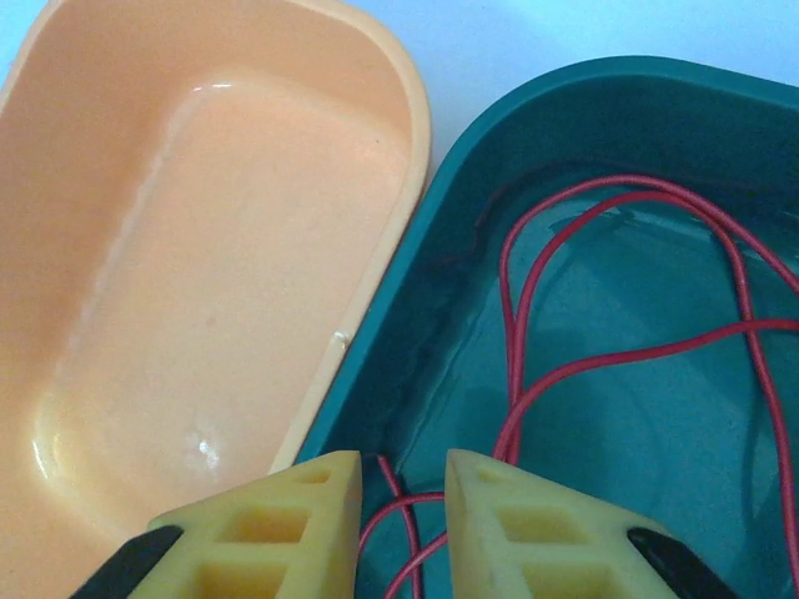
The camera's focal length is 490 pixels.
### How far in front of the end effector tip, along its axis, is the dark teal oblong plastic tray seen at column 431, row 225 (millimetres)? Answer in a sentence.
The forward distance from the fingertips along the approach axis to the dark teal oblong plastic tray seen at column 431, row 225 is 61mm.

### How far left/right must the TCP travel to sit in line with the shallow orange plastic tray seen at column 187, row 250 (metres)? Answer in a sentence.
Compared with the fingertips, the shallow orange plastic tray seen at column 187, row 250 sits off to the side by 0.099m to the left.

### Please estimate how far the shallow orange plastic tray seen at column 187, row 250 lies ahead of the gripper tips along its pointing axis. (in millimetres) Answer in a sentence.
To be level with the shallow orange plastic tray seen at column 187, row 250, the gripper must still advance 140mm.

